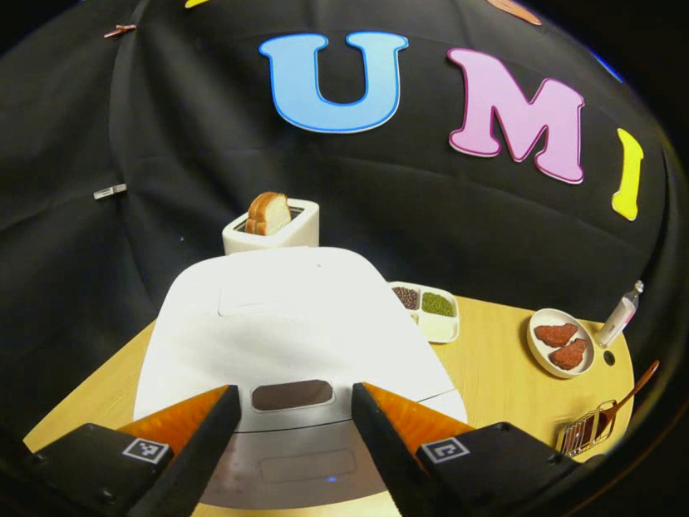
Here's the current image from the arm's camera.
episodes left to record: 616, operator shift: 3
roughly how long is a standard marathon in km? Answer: About 42.2 km
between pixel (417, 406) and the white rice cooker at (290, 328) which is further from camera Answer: white rice cooker at (290, 328)
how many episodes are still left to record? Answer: 616 episodes
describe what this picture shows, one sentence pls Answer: A two-fingered gripper faces a large white appliance on a light wood table with a toaster and some food around it, in front of a black curtain with colorful letters on it.
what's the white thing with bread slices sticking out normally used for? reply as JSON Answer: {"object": "toaster", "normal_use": "toasting slices of bread"}
